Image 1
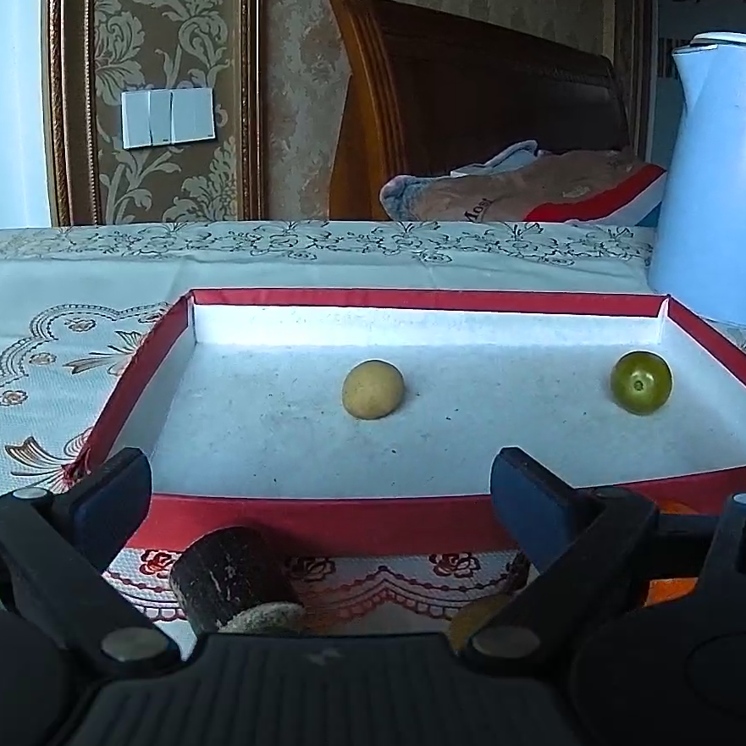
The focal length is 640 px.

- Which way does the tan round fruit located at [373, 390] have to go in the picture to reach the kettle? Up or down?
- up
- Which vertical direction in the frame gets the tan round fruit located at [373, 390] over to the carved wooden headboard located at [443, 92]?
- up
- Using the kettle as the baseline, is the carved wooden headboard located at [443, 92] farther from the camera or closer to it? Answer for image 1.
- farther
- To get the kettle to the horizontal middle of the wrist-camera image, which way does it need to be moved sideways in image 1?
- left
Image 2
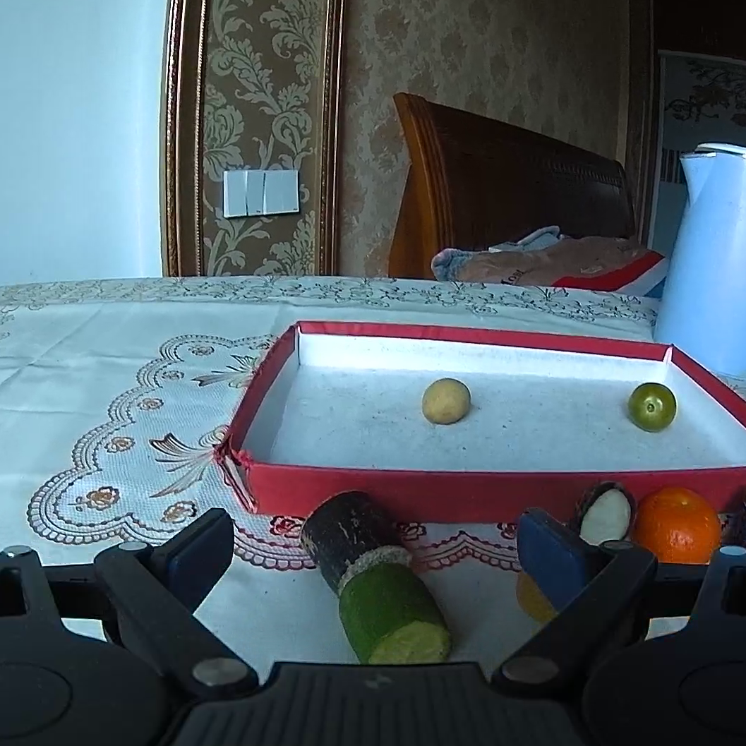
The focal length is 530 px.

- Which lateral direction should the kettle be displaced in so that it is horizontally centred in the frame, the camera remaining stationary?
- left
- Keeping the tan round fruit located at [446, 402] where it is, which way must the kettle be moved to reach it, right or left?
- left
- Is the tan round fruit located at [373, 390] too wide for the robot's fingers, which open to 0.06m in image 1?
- no
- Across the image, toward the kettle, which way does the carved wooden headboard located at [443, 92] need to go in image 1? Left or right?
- right
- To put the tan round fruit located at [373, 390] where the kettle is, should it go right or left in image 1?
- right
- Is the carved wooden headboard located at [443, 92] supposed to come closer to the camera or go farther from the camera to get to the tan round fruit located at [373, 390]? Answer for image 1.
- closer
